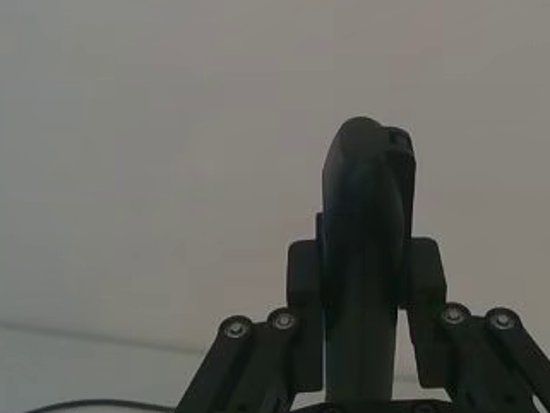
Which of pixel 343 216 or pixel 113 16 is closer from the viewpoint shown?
pixel 343 216

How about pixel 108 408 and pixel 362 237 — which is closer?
pixel 362 237

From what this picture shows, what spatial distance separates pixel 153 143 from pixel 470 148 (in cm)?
26.7

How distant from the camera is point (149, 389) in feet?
2.041

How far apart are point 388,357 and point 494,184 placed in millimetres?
338

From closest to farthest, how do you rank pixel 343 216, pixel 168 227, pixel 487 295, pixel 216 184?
pixel 343 216
pixel 487 295
pixel 216 184
pixel 168 227

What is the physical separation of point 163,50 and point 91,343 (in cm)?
33.4

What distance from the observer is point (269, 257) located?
1.923 feet

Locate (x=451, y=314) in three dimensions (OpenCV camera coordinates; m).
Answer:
(0.040, 0.024, 0.151)

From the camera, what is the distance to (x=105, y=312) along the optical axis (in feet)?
2.318

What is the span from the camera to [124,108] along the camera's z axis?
577 mm

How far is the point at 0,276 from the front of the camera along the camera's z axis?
74.6 cm

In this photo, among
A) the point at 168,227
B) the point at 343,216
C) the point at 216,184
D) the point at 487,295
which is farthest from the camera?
the point at 168,227

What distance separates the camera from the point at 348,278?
0.157 metres

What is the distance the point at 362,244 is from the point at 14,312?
68.8 centimetres

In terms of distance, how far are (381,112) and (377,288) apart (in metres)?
0.342

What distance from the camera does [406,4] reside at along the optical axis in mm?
439

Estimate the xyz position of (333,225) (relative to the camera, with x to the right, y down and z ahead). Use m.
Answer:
(0.014, 0.004, 0.155)

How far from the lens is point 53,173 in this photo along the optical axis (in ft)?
2.117

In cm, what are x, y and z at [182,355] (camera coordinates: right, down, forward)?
(-8.6, 14.0, 67.0)

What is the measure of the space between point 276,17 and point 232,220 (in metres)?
0.184

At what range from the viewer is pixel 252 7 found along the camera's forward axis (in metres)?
0.485

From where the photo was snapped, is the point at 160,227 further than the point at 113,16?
Yes
